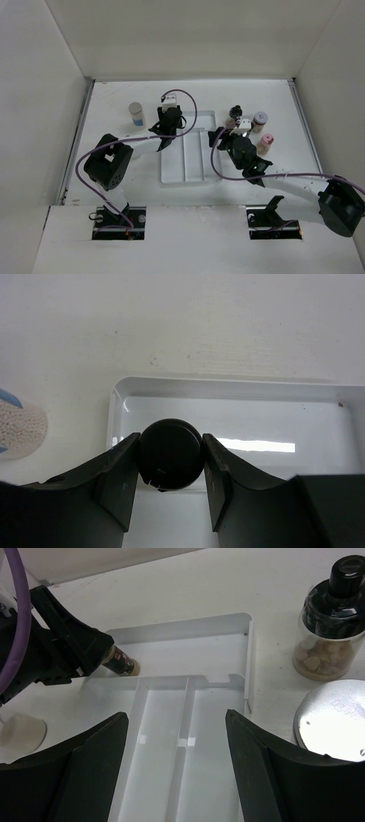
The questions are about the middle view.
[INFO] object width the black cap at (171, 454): 1.5 in
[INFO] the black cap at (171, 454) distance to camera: 5.0 in
